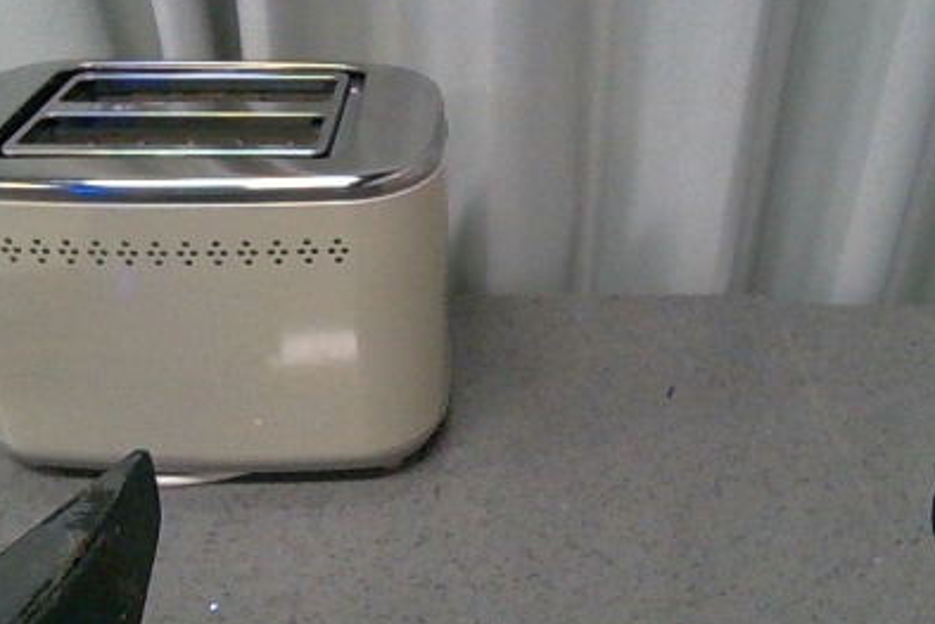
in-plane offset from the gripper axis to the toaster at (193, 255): left: 12.3 centimeters and down: 13.7 centimeters
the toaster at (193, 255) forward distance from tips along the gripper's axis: 29.1 centimeters
